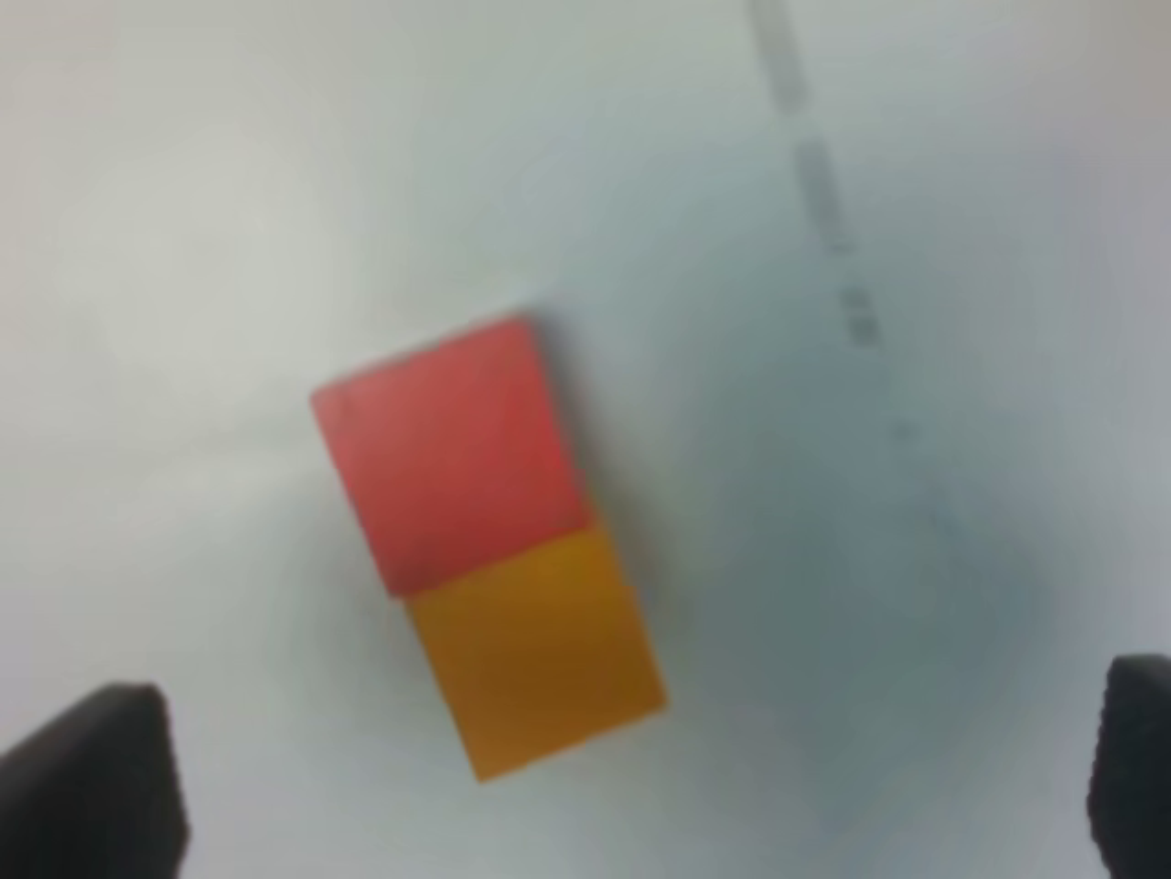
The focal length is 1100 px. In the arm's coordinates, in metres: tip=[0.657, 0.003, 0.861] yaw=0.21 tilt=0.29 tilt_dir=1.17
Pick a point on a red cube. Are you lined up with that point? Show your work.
Red cube: pixel (456, 449)
Spot straight below the gripper: (531, 549)
Gap right in the picture ≈ -0.012 m
Gap up in the picture ≈ 0.019 m
Picture right, in the arm's axes = (cos(yaw), sin(yaw)) = (cos(0.21), sin(0.21)) = (0.978, 0.208)
Picture up, in the arm's axes = (-sin(yaw), cos(yaw)) = (-0.208, 0.978)
Move = gap right × picture right + gap up × picture up = -0.012 × (0.978, 0.208) + 0.019 × (-0.208, 0.978) = (-0.016, 0.016) m
New position = tip + move = (0.657, 0.003) + (-0.016, 0.016) = (0.641, 0.019) m
Distance to move = √((-0.016)² + 0.016²) = 0.023 m
Lined up (within 0.02 m)? 0.023 ≥ 0.02, so no
